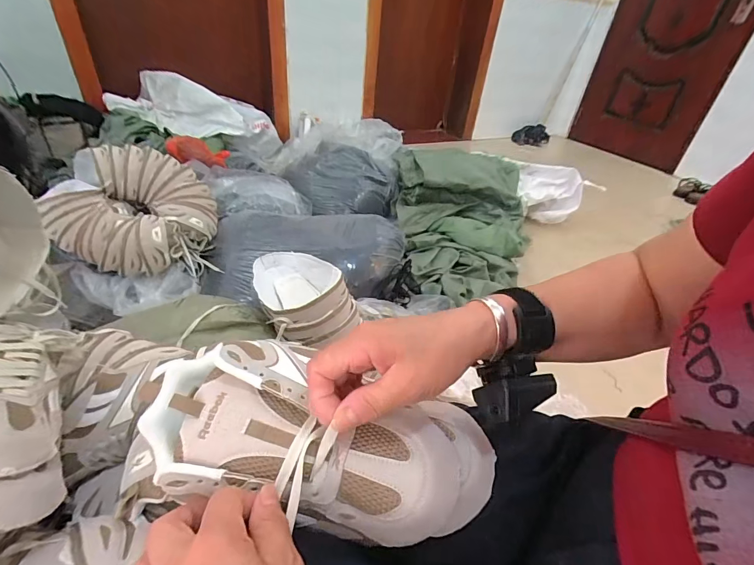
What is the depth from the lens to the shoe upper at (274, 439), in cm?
28.9
